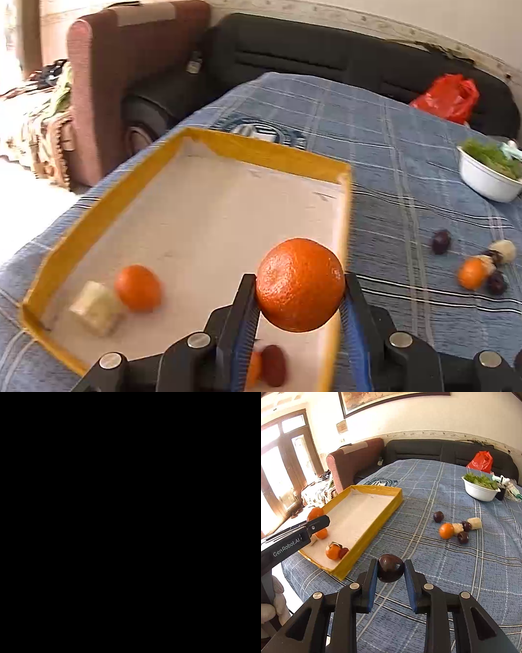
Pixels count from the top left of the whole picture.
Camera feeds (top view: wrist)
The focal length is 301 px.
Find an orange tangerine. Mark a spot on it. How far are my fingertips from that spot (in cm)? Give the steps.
Where the fingertips would meet: at (299, 281), depth ≈ 13.1 cm
Orange tangerine: at (300, 285), depth ≈ 10.2 cm
Forward = object depth − fingertip depth = 10.2 − 13.1 = -2.9 cm
Right of the fingertips ≈ 0.0 cm
Down from the fingertips ≈ -0.7 cm
Total distance = √(forward² + right² + down²) = √((-2.9)² + 0.0² + (-0.7)²) = 3.0 cm
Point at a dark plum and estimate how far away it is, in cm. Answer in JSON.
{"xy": [273, 365], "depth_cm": 18.3}
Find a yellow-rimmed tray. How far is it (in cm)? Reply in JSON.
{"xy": [262, 149], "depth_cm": 38.5}
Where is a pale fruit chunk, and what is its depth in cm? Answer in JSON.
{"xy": [98, 308], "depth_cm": 17.1}
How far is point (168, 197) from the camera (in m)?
0.32
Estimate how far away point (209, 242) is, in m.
0.28
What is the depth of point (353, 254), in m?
0.31
